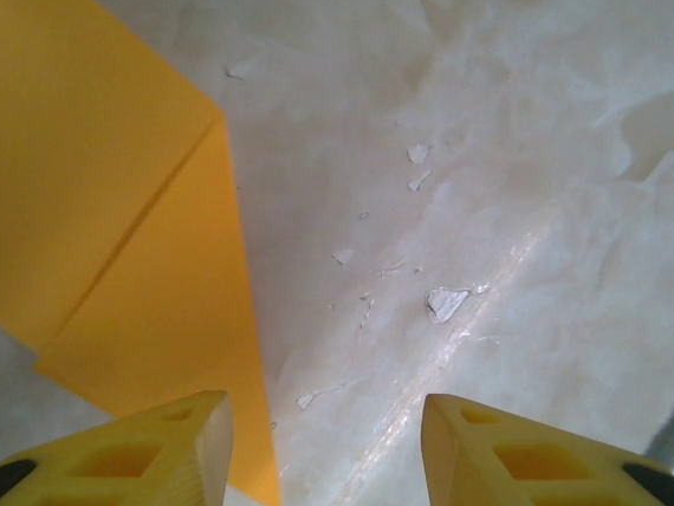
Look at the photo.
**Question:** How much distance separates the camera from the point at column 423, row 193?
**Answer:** 17.6 cm

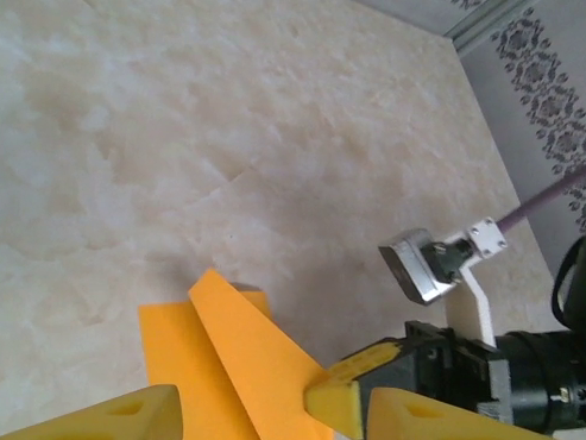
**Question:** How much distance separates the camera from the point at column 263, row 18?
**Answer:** 47.3 cm

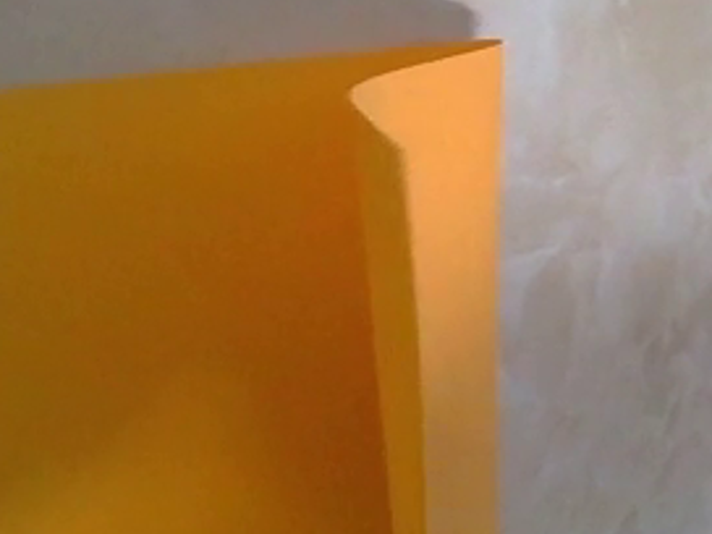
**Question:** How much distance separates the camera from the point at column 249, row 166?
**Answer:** 12.7 cm

